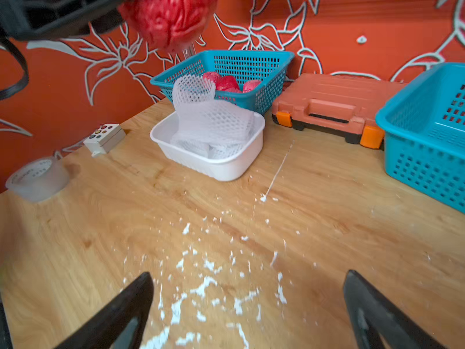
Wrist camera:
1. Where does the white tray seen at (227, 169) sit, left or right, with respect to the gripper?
For the white tray seen at (227, 169), it's left.
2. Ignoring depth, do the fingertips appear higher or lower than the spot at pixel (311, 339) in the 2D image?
In the 2D image, the fingertips appear higher than the spot at pixel (311, 339).
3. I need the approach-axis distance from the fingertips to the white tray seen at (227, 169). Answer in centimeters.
25.6 cm or so.
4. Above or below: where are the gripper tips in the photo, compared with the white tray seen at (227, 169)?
The gripper tips appear below the white tray seen at (227, 169) in the photo.
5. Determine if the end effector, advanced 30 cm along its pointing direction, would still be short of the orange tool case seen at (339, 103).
yes
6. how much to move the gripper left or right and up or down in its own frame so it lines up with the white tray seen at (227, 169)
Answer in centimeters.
It's 4.3 cm to the left and 6.9 cm down in the gripper's frame.
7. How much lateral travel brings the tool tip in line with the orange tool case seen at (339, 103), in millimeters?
Looks like 191 mm to the right.
